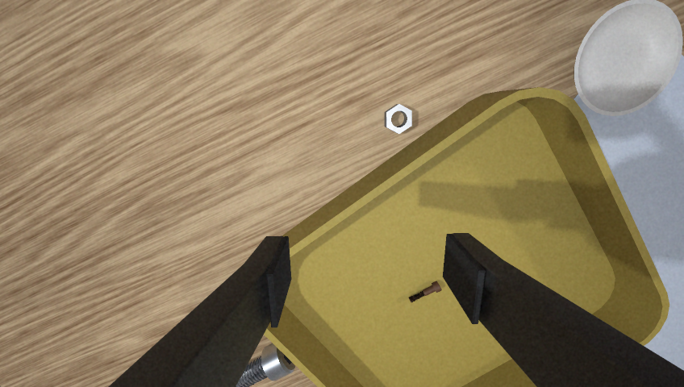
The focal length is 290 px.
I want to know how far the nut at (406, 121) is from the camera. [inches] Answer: Around 8.7 in.
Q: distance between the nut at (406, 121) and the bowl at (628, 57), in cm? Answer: I'd say 17.3 cm.
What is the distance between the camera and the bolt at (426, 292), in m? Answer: Close to 0.262 m.
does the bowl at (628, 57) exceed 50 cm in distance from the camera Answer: No
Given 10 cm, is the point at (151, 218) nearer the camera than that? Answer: No
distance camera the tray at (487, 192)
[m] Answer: About 0.244 m from the camera.
